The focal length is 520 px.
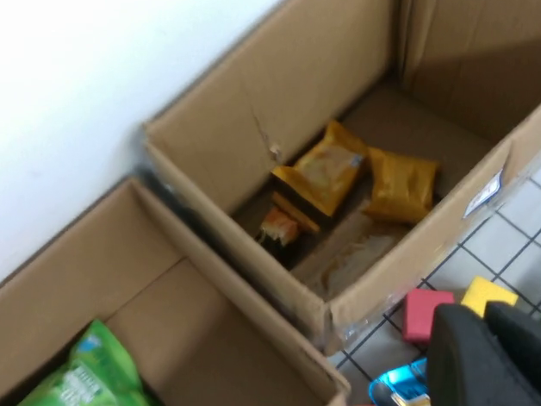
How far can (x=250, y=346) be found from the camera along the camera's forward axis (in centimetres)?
45.6

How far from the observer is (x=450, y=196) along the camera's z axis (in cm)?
29.8

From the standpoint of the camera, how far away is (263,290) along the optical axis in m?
0.37

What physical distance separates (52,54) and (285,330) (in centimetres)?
20.9

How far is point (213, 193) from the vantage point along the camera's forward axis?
0.45 metres

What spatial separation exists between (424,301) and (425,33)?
0.745 ft

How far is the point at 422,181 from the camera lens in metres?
0.47

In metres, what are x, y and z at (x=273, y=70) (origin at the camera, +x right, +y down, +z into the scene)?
(0.002, -0.102, 0.400)

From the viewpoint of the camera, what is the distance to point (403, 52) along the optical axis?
48.8 cm

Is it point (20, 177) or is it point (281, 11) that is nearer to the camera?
point (20, 177)

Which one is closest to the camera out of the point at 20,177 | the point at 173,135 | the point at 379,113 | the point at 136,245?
the point at 20,177

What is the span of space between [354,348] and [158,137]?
0.816 feet

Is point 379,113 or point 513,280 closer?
point 513,280

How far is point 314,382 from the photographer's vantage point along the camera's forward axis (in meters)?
0.38

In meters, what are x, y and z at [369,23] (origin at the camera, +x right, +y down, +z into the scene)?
(0.085, -0.153, 0.448)

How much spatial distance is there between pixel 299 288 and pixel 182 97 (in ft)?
0.54

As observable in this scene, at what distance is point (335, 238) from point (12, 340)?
0.28 metres

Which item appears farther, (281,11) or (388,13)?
(388,13)

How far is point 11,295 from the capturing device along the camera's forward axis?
36.3 centimetres

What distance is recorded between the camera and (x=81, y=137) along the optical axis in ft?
1.11

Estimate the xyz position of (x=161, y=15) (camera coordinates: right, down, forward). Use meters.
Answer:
(-0.067, -0.115, 0.323)

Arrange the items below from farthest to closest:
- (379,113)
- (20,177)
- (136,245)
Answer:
(379,113)
(136,245)
(20,177)

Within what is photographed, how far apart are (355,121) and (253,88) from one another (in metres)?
0.16
